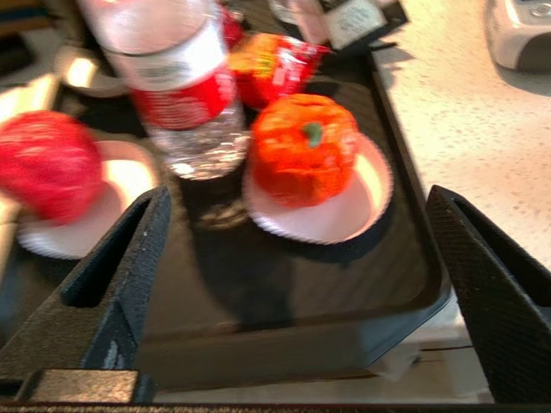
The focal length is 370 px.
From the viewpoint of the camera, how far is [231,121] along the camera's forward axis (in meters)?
0.287

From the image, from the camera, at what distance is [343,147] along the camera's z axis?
0.262 m

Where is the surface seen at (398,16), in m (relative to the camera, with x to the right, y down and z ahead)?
(0.120, -0.186, 0.361)

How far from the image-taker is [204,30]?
22.4 centimetres

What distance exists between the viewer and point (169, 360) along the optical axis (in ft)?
0.808

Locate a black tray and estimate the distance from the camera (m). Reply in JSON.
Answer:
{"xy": [303, 321], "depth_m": 0.258}

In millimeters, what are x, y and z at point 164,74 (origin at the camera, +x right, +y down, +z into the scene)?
(-69, -82, 229)

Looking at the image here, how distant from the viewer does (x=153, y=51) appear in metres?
0.216

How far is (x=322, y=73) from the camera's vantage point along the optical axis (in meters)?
0.376

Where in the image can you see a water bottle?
(182, 85)

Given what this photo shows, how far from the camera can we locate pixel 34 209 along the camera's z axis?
0.273 meters

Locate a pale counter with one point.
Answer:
[480, 143]

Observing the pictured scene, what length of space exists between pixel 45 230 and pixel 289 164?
0.205 m

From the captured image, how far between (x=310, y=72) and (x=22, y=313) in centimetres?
32.0

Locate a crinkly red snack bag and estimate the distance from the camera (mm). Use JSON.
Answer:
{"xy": [275, 66], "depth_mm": 328}

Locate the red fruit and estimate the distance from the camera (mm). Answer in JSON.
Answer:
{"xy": [42, 163], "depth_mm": 258}

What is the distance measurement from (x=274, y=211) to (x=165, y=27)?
0.148 m

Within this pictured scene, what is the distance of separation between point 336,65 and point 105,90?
23.7 cm

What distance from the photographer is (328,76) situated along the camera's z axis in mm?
374

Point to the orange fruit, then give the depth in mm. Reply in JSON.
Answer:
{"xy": [302, 147], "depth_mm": 260}
